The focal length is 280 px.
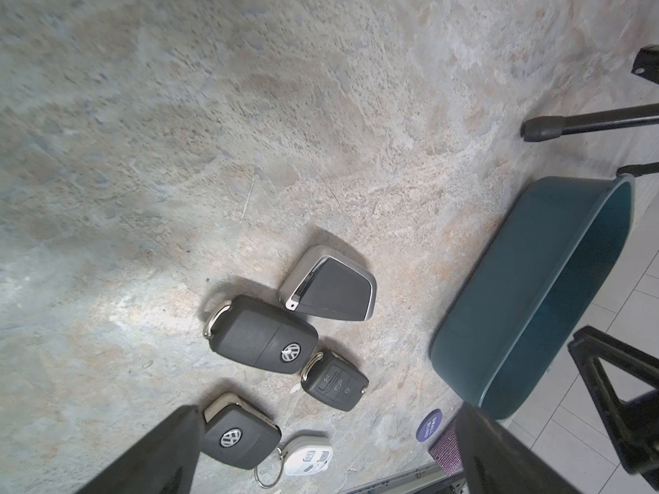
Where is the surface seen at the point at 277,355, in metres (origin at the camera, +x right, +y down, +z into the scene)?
(-0.030, 0.059, 0.158)

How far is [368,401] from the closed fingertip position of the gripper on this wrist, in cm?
19.0

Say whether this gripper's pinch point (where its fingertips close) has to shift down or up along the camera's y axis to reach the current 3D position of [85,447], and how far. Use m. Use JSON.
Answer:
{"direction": "down", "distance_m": 0.039}

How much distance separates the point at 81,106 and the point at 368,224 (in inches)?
5.64

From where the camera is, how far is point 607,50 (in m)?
0.268

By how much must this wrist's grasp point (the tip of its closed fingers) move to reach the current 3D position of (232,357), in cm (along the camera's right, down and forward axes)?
(-5.2, 0.1, 5.1)

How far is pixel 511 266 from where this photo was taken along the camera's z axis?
0.248 metres

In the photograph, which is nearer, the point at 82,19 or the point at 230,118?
the point at 82,19

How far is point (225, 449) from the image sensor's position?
6.31 inches

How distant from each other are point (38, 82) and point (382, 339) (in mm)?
237

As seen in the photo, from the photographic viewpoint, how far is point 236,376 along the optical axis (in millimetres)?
168

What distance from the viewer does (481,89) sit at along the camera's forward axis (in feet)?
0.644

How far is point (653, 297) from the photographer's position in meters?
0.597

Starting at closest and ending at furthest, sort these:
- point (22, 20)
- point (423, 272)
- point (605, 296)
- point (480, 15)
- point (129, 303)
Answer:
point (22, 20), point (129, 303), point (480, 15), point (423, 272), point (605, 296)

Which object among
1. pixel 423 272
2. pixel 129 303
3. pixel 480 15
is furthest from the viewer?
pixel 423 272

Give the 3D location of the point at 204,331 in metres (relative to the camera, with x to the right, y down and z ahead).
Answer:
(-0.064, 0.040, 0.140)

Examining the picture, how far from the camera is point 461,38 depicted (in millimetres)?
172

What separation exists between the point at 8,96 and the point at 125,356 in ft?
0.333

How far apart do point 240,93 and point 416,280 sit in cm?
18.2

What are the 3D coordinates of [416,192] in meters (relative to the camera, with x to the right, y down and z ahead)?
(0.061, -0.036, 0.197)

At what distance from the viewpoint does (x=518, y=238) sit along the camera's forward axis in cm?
25.3

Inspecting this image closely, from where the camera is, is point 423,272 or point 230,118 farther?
point 423,272

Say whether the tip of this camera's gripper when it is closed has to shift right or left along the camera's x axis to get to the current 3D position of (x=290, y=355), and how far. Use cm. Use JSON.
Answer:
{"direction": "left", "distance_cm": 2.4}

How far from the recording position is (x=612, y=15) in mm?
252

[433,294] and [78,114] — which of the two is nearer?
[78,114]

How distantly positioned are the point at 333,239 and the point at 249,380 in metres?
0.100

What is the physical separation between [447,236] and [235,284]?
177 millimetres
